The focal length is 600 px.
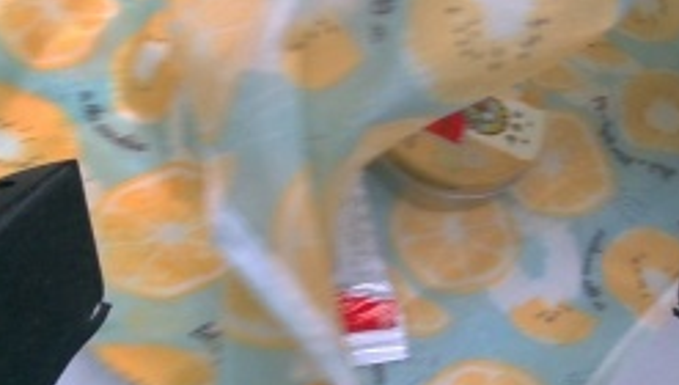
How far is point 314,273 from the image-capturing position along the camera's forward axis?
0.421 ft

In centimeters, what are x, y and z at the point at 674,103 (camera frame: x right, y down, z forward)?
(14.7, -3.9, 26.2)

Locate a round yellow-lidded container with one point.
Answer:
[468,147]

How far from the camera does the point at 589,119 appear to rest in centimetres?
25.5

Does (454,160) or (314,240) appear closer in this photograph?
(314,240)

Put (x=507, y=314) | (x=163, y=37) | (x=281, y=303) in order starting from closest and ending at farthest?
(x=281, y=303)
(x=507, y=314)
(x=163, y=37)

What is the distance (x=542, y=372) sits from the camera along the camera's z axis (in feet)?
0.656

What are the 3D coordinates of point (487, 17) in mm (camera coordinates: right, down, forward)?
(31, -36, 128)

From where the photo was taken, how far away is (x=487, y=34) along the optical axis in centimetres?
12.8

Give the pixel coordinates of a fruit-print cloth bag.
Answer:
(180, 86)

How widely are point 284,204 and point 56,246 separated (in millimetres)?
58

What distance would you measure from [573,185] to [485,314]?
2.79 inches

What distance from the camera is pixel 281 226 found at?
13.0cm

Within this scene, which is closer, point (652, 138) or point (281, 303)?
point (281, 303)

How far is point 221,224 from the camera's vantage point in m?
0.132

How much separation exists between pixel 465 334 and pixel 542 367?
29 mm

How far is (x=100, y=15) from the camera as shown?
0.233 meters

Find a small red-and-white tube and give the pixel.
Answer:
[366,309]

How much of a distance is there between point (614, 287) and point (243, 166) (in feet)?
0.524

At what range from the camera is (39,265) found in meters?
0.073
